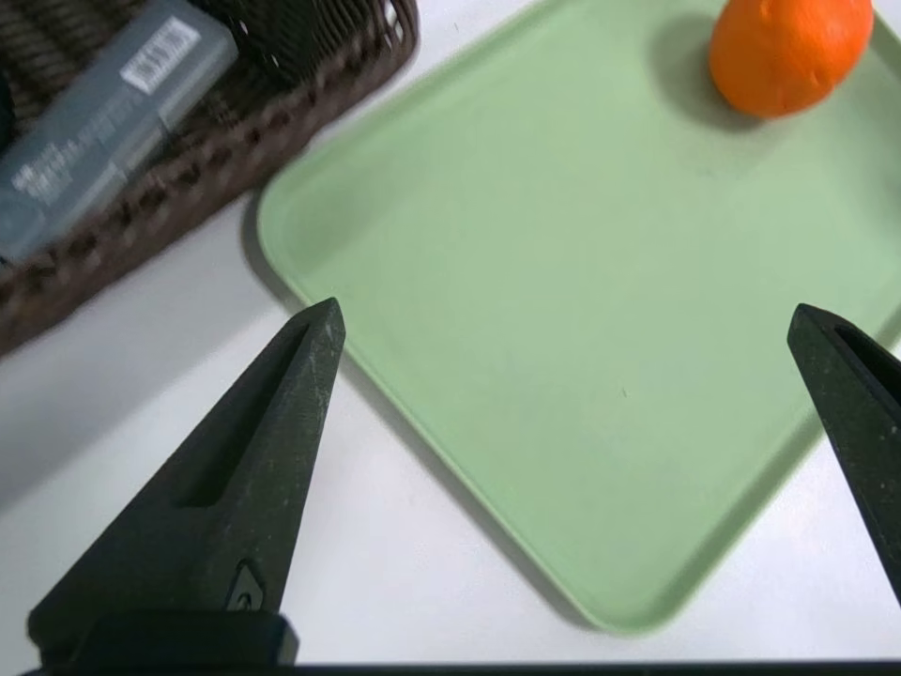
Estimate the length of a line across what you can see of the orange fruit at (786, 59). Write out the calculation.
Physical span ~ 7.2 cm
Edge pixels: (709, 59), (858, 59)
Apparent span = 858 - 709 = 149 px
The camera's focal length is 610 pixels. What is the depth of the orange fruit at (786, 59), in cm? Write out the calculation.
Distance = focal length * physical span / apparent span = 610 * 7.2 / 149 = 29.5 cm
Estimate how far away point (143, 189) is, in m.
0.17
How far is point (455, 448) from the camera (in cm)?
27.5
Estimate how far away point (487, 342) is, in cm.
28.8
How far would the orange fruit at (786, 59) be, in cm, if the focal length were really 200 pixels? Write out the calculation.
Distance = focal length * physical span / apparent span = 200 * 7.2 / 149 = 9.7 cm
